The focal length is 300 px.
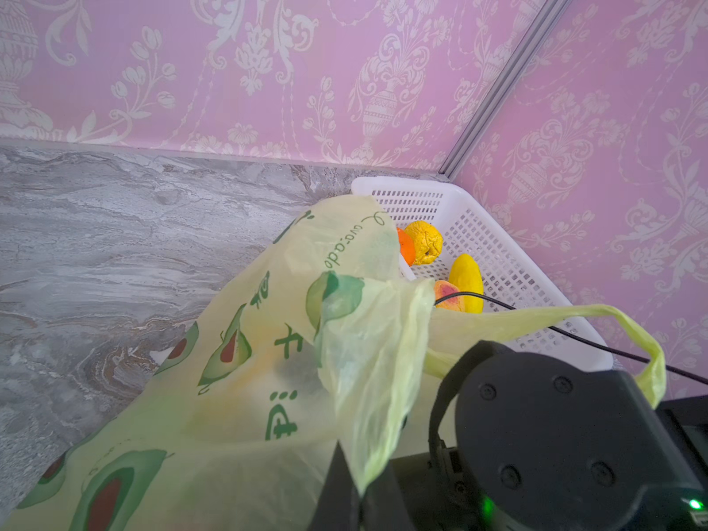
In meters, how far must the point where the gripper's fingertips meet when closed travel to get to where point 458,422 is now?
0.038

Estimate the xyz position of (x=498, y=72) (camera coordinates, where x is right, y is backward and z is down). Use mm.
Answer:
(354, -715, -442)

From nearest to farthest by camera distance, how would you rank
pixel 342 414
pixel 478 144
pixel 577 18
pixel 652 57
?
pixel 342 414
pixel 652 57
pixel 577 18
pixel 478 144

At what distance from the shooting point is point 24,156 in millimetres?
369

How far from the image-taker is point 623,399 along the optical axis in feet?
0.333

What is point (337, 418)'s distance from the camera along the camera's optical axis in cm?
7.9

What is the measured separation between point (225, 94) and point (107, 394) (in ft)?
1.377

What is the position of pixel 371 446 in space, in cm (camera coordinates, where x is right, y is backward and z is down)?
(0.5, -7.7, 4.3)

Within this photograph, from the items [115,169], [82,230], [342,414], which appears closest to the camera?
[342,414]

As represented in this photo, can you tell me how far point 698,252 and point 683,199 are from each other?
91 mm

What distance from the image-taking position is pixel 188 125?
48.5 centimetres

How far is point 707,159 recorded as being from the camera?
49.8 cm

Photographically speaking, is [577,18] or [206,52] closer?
[206,52]

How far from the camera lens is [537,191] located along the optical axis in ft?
2.355

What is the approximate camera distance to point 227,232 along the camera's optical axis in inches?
16.26

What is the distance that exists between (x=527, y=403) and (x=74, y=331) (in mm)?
355

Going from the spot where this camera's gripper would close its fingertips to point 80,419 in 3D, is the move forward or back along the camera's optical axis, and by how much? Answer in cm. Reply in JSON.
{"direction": "forward", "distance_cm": 14.4}

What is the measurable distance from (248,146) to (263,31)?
0.581 feet

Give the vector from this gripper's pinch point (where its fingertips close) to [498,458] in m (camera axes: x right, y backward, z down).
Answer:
(0.046, -0.003, 0.010)

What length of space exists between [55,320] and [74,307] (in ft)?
0.052

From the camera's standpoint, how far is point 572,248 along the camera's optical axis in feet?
2.214

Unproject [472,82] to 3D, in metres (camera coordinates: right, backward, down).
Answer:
(0.286, -0.702, -0.411)

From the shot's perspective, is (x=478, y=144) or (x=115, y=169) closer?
(x=115, y=169)

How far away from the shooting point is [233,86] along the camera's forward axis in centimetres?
47.4

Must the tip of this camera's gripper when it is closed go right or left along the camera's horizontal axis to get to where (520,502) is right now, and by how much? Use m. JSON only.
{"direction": "right", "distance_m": 0.048}

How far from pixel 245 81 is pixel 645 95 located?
0.733 metres

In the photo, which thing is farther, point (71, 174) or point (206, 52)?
point (206, 52)
